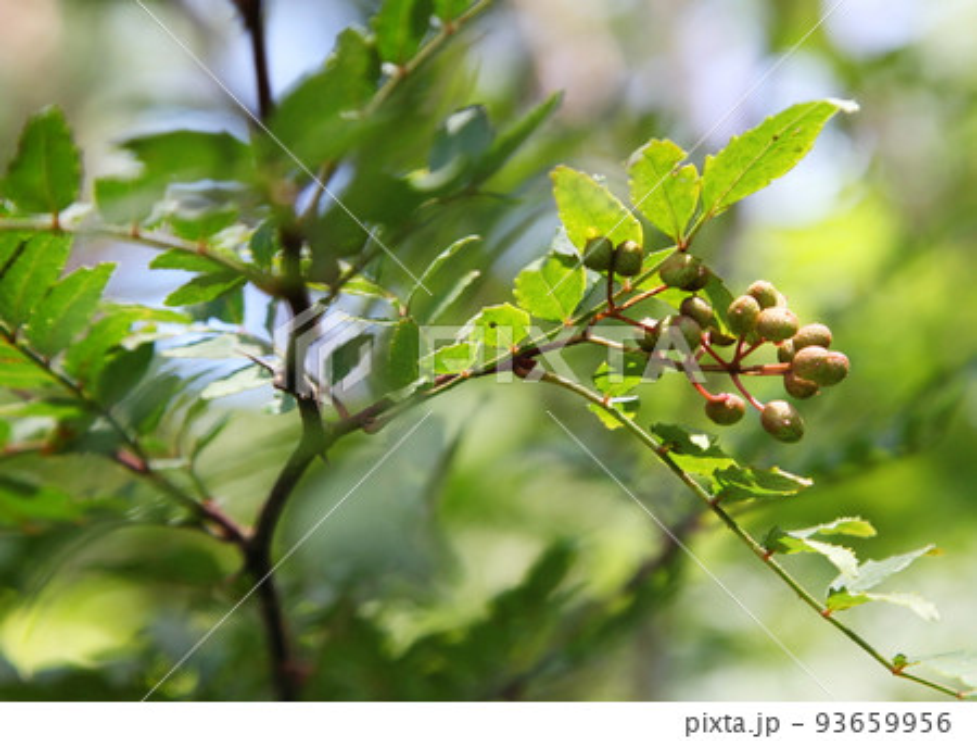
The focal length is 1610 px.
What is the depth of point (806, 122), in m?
0.19
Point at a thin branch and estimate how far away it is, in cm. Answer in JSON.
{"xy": [741, 535], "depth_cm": 21.0}
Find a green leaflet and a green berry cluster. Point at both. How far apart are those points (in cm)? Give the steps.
Green leaflet: pixel (765, 153), depth ≈ 19.1 cm
Green berry cluster: pixel (737, 335), depth ≈ 20.8 cm
Difference in the image plane ≈ 2.1 cm
Depth difference = 20.8 − 19.1 = 1.7 cm
Distance = √(difference in the image plane² + depth difference²) = √(2.1² + 1.7²) = 2.7 cm
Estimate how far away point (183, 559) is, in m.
0.28
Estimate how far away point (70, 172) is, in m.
0.20
